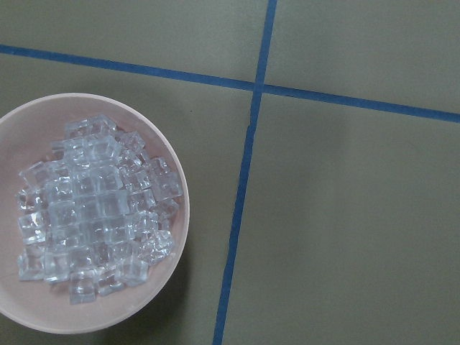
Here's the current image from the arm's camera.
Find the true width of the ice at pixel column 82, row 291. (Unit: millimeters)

23 millimeters

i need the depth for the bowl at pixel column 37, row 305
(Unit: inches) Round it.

12 inches

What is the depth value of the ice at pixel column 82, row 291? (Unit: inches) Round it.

12 inches

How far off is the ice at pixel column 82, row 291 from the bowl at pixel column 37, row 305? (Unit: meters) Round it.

0.04 meters

